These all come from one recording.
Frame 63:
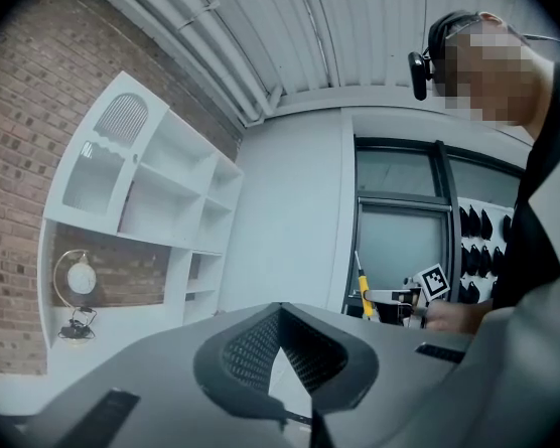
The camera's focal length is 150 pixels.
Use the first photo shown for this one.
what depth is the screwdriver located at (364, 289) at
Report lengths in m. about 0.313 m
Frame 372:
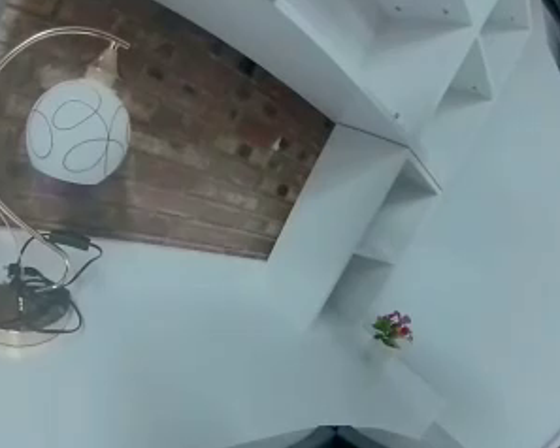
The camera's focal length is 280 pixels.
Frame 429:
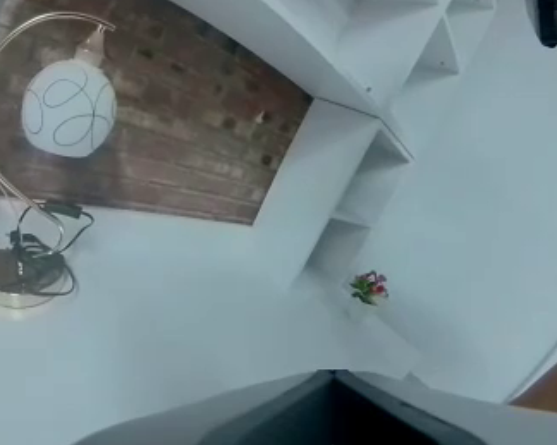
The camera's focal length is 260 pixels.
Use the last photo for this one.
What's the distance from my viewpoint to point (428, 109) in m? about 0.718 m
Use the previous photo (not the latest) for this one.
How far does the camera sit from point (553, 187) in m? about 0.668 m
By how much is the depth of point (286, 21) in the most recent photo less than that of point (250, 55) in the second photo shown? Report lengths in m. 0.225 m
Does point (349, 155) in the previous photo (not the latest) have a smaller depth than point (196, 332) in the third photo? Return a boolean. false
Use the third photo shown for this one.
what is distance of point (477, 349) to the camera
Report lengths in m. about 0.673 m
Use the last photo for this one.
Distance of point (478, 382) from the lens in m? about 0.644 m
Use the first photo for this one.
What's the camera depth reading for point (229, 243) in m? about 1.287 m
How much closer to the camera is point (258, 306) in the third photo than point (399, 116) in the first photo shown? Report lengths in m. 0.404 m
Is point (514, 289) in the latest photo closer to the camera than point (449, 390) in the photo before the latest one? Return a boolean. true
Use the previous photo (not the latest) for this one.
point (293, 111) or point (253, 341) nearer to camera point (253, 341)
